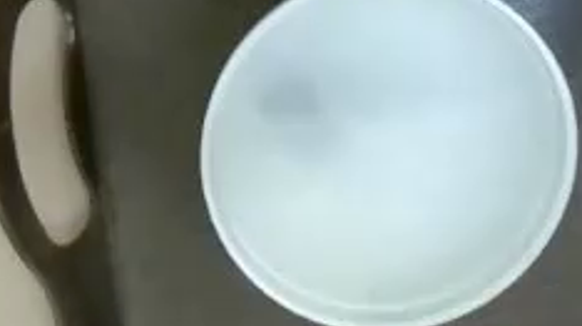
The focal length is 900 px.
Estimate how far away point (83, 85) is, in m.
0.300
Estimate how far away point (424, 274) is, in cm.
29.8
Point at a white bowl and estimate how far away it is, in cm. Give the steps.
Position in the image: (389, 120)
Endpoints: (202, 151), (575, 151)
Size in the image = 575 - 202 = 373 px
Real size: about 11.6 cm
Distance = focal length * real size / size in the image = 900 * 11.6 / 373 = 28.0 cm
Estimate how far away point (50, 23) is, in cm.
29.0
